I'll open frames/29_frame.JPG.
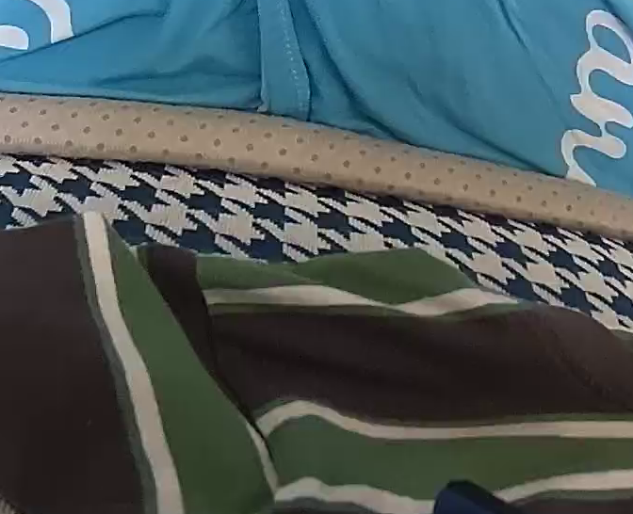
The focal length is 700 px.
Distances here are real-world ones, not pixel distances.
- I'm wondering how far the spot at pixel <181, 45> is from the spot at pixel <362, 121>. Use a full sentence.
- The spot at pixel <362, 121> and the spot at pixel <181, 45> sit about 0.084 m from each other.
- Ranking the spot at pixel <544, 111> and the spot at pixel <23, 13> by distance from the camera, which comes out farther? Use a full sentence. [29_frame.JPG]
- Comparing the spot at pixel <23, 13> and the spot at pixel <544, 111>, the more distant object is the spot at pixel <544, 111>.
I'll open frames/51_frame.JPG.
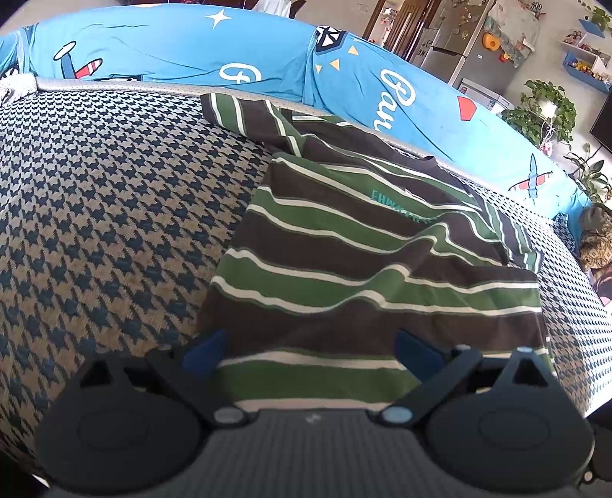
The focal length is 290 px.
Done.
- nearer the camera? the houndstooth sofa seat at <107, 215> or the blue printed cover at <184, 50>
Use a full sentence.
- Comparing how far the houndstooth sofa seat at <107, 215> and the blue printed cover at <184, 50> are from the camera, the nearer is the houndstooth sofa seat.
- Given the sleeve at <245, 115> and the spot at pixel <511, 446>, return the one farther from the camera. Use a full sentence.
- Of the sleeve at <245, 115> and the spot at pixel <511, 446>, the more remote from the camera is the sleeve at <245, 115>.
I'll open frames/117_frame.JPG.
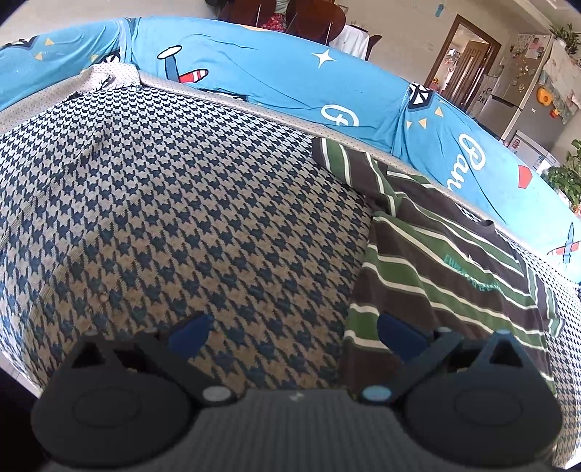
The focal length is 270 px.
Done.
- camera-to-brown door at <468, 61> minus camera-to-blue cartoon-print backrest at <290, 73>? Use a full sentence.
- The depth gap between the blue cartoon-print backrest at <290, 73> and the farther brown door at <468, 61> is 2.611 m.
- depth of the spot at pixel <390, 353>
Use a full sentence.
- The distance between the camera and the spot at pixel <390, 353> comes out to 0.212 m.
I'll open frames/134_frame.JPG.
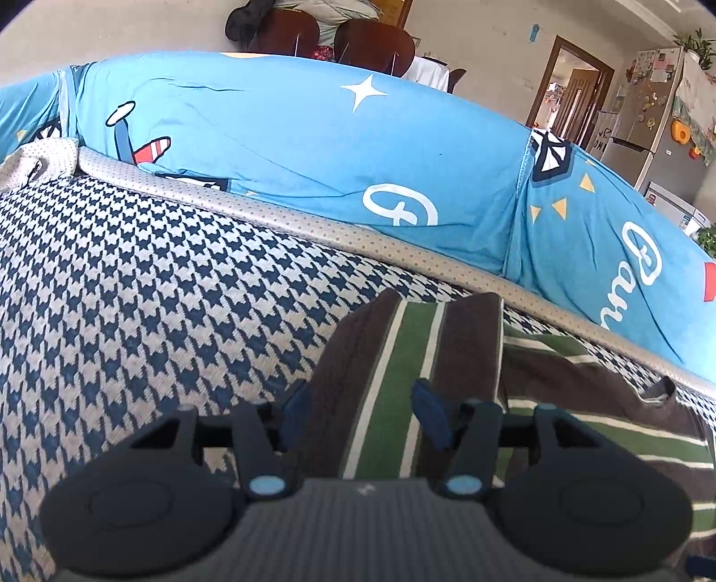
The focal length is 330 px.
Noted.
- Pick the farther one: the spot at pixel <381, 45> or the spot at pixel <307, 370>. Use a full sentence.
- Between the spot at pixel <381, 45> and the spot at pixel <307, 370>, the greater distance from the camera belongs to the spot at pixel <381, 45>.
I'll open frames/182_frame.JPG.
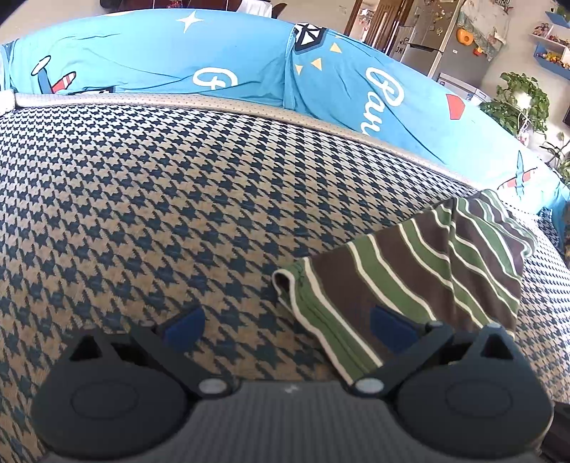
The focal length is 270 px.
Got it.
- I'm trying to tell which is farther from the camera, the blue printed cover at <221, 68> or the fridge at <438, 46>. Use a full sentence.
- Looking at the blue printed cover at <221, 68> and the fridge at <438, 46>, the one further back is the fridge.
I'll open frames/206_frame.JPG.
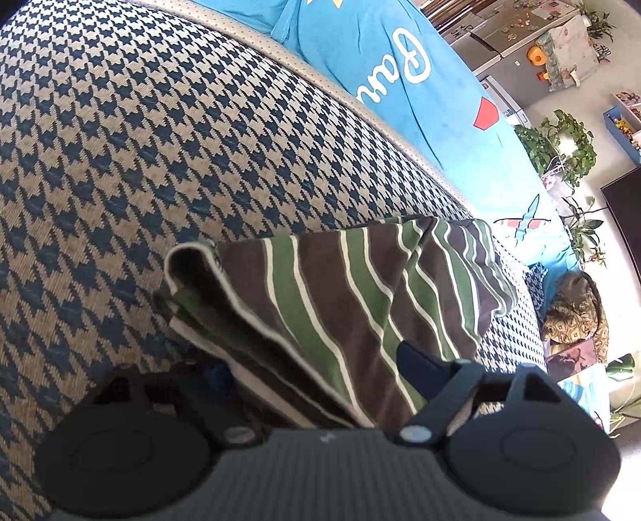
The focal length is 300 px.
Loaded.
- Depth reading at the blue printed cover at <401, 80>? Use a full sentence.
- The distance between the camera and the blue printed cover at <401, 80> comes out to 0.347 m.
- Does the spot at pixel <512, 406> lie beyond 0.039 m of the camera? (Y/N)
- Y
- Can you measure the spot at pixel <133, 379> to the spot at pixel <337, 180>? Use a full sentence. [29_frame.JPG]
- Going straight from the spot at pixel <133, 379> to the spot at pixel <337, 180> covers 0.148 m.
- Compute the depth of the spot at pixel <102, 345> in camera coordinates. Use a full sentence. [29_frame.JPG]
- In camera coordinates, the spot at pixel <102, 345> has a depth of 0.168 m.
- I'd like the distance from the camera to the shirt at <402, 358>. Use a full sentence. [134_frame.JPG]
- In camera coordinates, the shirt at <402, 358> has a depth of 0.211 m.
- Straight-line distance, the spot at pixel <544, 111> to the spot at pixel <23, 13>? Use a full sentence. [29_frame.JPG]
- Measured in 3D, the distance from the spot at pixel <544, 111> to the spot at pixel <23, 13> is 0.236 m.
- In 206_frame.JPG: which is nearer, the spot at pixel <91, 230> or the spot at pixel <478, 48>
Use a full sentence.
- Between the spot at pixel <478, 48> and the spot at pixel <91, 230>, the nearer to the camera turns out to be the spot at pixel <91, 230>.
